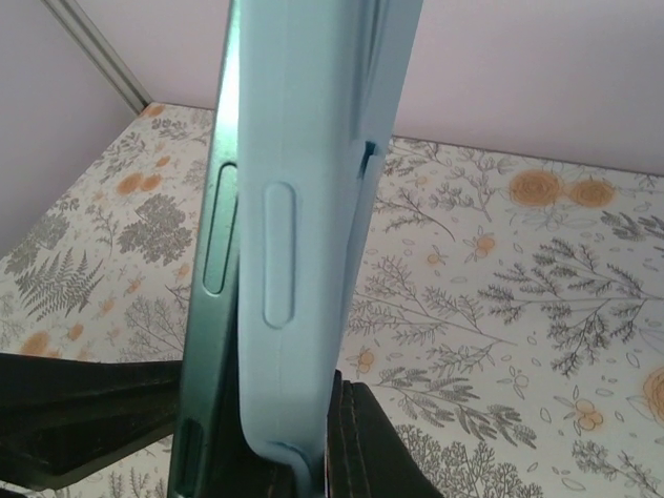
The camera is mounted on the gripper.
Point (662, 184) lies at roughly 342 mm from the camera.
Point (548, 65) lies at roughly 326 mm from the camera.
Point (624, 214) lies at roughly 338 mm from the camera.
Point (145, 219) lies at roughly 540 mm from the camera.
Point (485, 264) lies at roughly 354 mm from the camera.
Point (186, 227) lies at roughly 503 mm from the camera.
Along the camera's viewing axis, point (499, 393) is 296 mm out.
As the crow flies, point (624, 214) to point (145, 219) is 486 mm.
